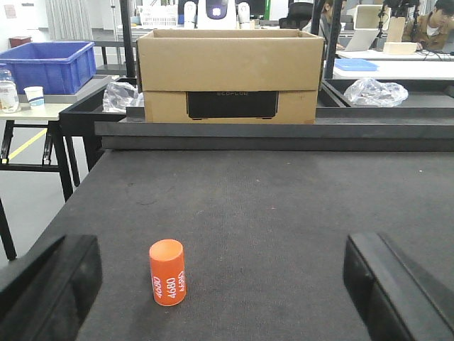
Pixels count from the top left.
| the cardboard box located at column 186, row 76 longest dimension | 18.3 inches |
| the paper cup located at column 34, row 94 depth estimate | 56.0 inches |
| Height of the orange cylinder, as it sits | 3.1 inches |
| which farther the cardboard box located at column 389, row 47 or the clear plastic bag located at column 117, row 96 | the cardboard box |
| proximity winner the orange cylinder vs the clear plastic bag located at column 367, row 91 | the orange cylinder |
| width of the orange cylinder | 1.7 inches |
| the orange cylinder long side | 3.6 inches |
